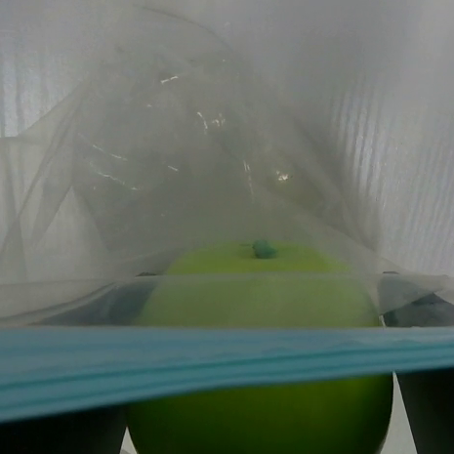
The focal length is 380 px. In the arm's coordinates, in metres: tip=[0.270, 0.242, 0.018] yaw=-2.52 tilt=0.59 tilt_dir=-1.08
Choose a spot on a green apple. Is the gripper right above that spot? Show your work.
Green apple: at (337, 419)
Spot straight below the gripper: (267, 279)
Offset right in the picture ~ 0.009 m
Offset up in the picture ~ 0.001 m
Picture right, in the arm's axes = (cos(yaw), sin(yaw)) = (cos(-2.52), sin(-2.52)) = (-0.813, -0.582)
Picture up, in the arm's axes = (-sin(yaw), cos(yaw)) = (0.582, -0.813)
Move = offset right * picture right + offset up * picture up = 0.009 * (-0.813, -0.582) + 0.001 * (0.582, -0.813) = (-0.007, -0.006) m
Goal = tip + move = (0.270, 0.242) + (-0.007, -0.006) = (0.263, 0.236) m
Length of the move = sqrt((-0.007)**2 + (-0.006)**2) = 0.009 m
Lined up (within 0.02 m)? 0.009 < 0.02, so yes
